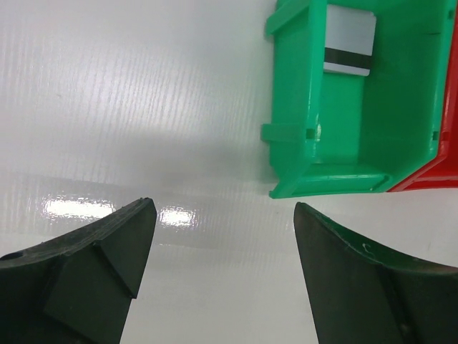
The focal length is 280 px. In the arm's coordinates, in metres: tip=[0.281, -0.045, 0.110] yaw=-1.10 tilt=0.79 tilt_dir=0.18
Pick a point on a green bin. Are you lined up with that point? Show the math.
Green bin: pixel (344, 134)
Spot straight below the gripper: (194, 176)
Gap right in the image ≈ 0.151 m
Gap up in the image ≈ 0.039 m
Image right, in the arm's axes = (cos(yaw), sin(yaw)) = (cos(-1.10), sin(-1.10)) = (0.454, -0.891)
Image up, in the arm's axes = (-sin(yaw), cos(yaw)) = (0.891, 0.454)
Move = gap right × image right + gap up × image up = 0.151 × (0.454, -0.891) + 0.039 × (0.891, 0.454) = (0.103, -0.117) m
Goal = tip + move = (0.281, -0.045) + (0.103, -0.117) = (0.384, -0.162) m
Distance to move = √(0.103² + (-0.117)²) = 0.156 m
Lined up (within 0.02 m)? 0.156 ≥ 0.02, so no
